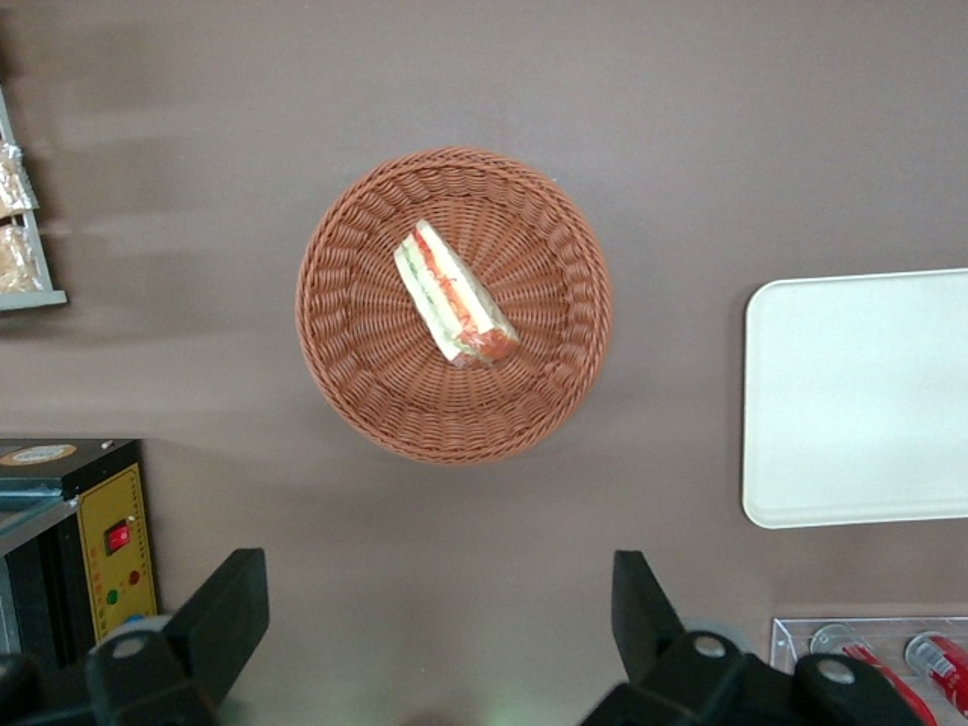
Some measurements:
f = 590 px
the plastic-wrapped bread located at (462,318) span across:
56mm
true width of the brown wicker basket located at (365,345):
288mm
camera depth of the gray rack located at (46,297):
568mm
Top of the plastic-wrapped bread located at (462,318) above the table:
127mm
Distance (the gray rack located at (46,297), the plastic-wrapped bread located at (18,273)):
31mm
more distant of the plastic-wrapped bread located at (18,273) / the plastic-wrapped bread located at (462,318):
the plastic-wrapped bread located at (18,273)
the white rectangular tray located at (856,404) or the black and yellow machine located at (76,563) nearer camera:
the black and yellow machine
